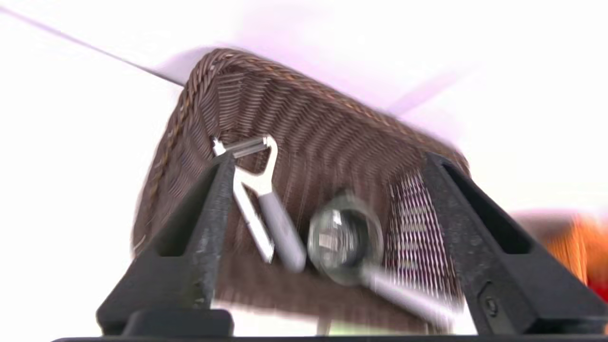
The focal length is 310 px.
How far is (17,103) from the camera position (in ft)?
0.964

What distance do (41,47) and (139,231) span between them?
0.830 feet

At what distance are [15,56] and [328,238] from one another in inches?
14.69

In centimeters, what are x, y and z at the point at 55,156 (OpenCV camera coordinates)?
(-23.8, -1.2, 29.3)

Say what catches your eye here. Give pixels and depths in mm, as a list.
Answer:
- peeler (280, 223): 326 mm
- marker (408, 299): 290 mm
- cup (345, 240): 353 mm
- thin white pen (254, 221): 325 mm

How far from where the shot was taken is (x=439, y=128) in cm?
34.2

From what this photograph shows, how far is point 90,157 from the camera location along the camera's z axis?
30.3 centimetres

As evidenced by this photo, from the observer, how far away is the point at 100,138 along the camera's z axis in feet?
1.020

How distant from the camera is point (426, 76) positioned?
283mm

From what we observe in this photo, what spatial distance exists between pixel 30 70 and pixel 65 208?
0.148m

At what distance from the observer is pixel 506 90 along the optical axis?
28.2cm

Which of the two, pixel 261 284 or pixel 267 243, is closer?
pixel 261 284

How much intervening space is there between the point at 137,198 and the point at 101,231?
43mm

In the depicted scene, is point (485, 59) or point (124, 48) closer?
point (485, 59)

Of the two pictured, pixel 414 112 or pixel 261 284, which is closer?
pixel 261 284

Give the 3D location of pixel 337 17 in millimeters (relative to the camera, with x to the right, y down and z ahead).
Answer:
(31, -125, 252)

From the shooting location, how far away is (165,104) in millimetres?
344

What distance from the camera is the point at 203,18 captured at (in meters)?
0.279
